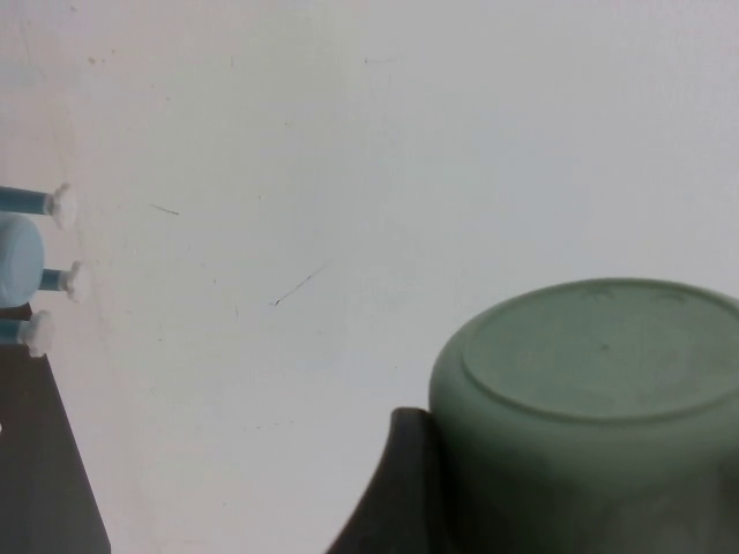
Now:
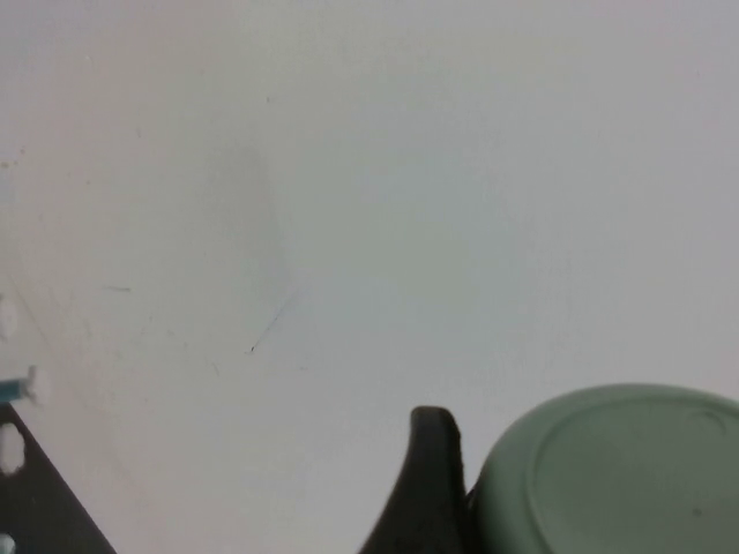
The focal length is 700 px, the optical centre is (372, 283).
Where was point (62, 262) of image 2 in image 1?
[119, 170]
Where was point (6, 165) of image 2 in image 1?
[92, 61]
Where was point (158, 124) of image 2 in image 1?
[253, 60]
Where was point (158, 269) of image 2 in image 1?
[210, 201]
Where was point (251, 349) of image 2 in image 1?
[276, 302]
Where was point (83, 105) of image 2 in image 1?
[186, 22]
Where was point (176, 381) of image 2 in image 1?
[194, 315]
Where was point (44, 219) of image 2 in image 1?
[114, 124]
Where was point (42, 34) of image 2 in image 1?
out of view
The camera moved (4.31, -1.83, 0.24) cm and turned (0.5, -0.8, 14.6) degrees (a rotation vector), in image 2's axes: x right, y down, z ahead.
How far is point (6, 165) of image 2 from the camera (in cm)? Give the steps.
Match in image 1: (92, 61)
Lens distortion: small
Without the rotation = (92, 61) rotated by (-0.5, 0.8, -14.6) degrees = (58, 145)
Shift in x = 58 − 6 = 52 px
Pixels from centre = 58 − 372 = -314 px
Depth = (focal length × move right − pixels from centre × move ahead) / shift = (700 × 4.31 − (-314) × 0.24) / 52 = (3017 − (-75.36)) / 52 = 3092.36 / 52 = 59.5 cm
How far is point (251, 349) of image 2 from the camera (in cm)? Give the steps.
Match in image 1: (276, 302)
Lens distortion: small
Without the rotation = (276, 302) rotated by (-0.5, 0.8, -14.6) degrees = (294, 330)
Shift in x = 294 − 251 = 43 px
Pixels from centre = 294 − 372 = -78 px
Depth = (focal length × move right − pixels from centre × move ahead) / shift = (700 × 4.31 − (-78) × 0.24) / 43 = (3017 − (-18.72)) / 43 = 3035.72 / 43 = 70.6 cm
